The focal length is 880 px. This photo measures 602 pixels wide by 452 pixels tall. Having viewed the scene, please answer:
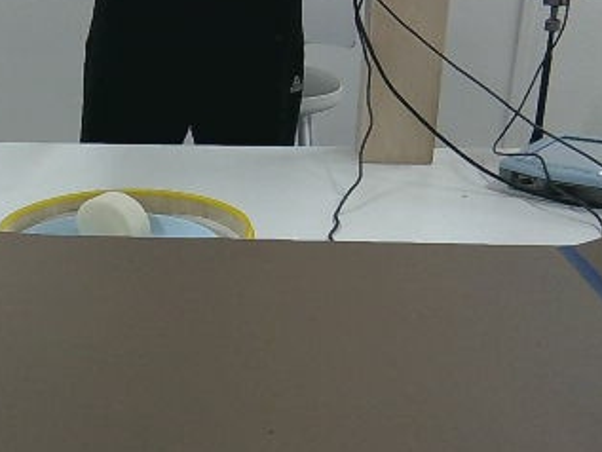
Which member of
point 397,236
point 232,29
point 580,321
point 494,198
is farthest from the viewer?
point 232,29

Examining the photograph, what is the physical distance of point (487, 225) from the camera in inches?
38.57

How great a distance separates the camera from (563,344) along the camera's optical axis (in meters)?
0.47

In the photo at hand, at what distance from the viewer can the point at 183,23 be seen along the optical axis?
149.4 cm

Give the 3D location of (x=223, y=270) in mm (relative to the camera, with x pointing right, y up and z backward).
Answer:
(-48, -28, -547)

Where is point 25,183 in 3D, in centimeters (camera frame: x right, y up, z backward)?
(-34.1, 5.5, -107.1)

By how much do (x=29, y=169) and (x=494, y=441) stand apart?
89.3cm

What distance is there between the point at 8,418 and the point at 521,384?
24.0cm

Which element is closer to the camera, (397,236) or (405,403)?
(405,403)

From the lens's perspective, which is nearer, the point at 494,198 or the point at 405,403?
the point at 405,403

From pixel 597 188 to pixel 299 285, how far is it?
61.2 centimetres

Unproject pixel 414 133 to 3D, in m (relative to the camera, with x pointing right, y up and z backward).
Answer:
(0.145, 0.118, -1.184)

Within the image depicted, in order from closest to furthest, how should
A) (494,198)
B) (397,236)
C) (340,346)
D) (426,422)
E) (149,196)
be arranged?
(426,422) < (340,346) < (149,196) < (397,236) < (494,198)

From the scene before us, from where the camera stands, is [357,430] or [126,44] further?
[126,44]

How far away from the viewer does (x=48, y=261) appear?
55.2 cm

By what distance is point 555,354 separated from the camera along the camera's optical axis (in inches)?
18.24

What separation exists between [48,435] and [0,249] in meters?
0.23

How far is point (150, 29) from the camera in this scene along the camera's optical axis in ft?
4.92

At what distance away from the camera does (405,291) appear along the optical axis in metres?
0.53

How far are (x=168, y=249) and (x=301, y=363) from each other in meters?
0.17

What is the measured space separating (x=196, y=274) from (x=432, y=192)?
589 millimetres

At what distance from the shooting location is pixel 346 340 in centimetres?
46.5

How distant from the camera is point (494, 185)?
112.9 cm
